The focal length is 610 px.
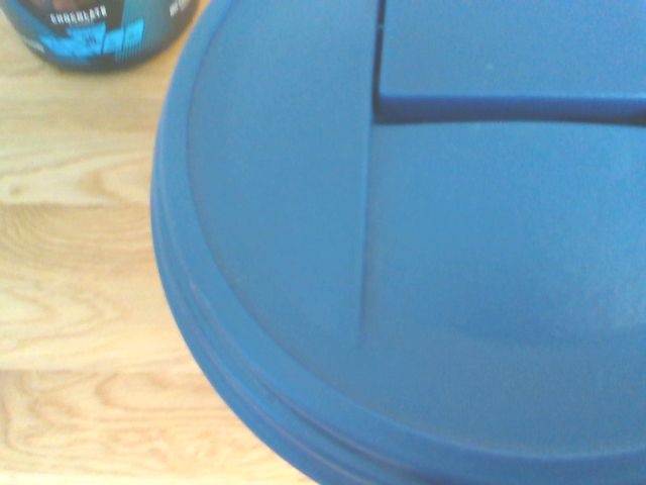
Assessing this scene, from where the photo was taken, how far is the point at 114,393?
0.315 metres

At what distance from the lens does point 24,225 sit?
1.189ft

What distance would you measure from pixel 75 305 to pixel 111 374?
4.7 cm

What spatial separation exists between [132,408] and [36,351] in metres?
0.064

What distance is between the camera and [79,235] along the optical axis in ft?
1.172

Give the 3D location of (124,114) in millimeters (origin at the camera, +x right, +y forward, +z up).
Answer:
(-128, 396, 79)

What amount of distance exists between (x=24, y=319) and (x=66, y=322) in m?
0.023

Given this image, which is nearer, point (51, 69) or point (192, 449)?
point (192, 449)

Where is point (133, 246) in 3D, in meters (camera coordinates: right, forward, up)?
(-0.109, 0.352, -0.005)

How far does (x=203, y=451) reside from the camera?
29.9 centimetres

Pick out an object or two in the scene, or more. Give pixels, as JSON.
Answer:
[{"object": "dark protein tub", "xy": [96, 35]}]

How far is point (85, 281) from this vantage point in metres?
0.344

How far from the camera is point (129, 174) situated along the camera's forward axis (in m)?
0.374

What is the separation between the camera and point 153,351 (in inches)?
12.71

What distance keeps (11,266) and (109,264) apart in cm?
5.6

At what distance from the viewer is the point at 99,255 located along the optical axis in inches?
13.81

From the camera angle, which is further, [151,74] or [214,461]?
[151,74]
